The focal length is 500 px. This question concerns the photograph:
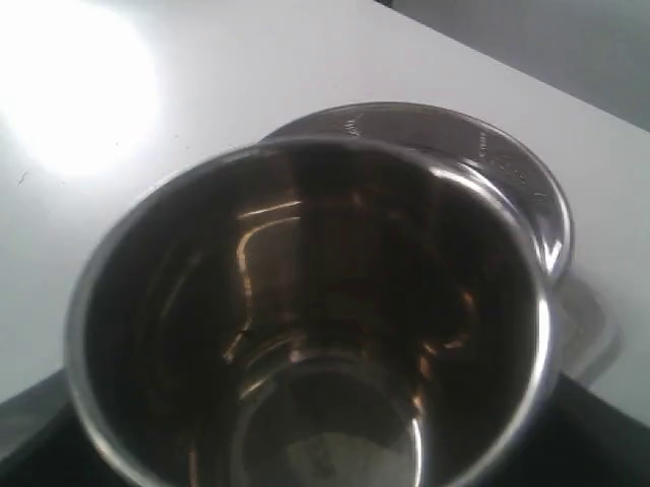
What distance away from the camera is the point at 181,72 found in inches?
21.79

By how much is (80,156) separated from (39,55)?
224mm

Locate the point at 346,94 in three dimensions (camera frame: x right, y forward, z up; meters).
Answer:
(0.024, 0.520, 0.134)

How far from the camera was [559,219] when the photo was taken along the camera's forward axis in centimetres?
29.8

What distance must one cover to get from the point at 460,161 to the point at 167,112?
291 millimetres

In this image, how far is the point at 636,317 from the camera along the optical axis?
32.6cm

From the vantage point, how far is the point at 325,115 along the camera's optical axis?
1.243 ft

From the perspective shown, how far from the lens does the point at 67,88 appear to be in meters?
0.527

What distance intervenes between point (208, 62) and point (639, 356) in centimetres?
49.4

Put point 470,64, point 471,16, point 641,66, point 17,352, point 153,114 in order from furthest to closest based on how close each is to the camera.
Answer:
1. point 471,16
2. point 641,66
3. point 470,64
4. point 153,114
5. point 17,352

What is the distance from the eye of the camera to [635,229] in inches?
15.12

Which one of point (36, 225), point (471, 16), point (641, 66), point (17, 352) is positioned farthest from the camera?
point (471, 16)

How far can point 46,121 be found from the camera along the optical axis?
1.584 ft

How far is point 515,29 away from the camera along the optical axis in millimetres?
940

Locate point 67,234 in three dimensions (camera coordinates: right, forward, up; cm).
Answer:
(-19.0, 37.4, -0.8)

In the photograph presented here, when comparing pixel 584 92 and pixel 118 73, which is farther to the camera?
pixel 584 92

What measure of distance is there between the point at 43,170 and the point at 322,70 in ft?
0.974

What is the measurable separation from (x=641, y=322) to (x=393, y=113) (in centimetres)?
21.9

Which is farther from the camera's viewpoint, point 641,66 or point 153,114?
point 641,66

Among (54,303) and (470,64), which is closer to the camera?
(54,303)

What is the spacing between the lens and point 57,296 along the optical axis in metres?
0.333

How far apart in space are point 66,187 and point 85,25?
32.9 centimetres

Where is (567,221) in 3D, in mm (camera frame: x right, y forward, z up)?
(142, 294, 1)
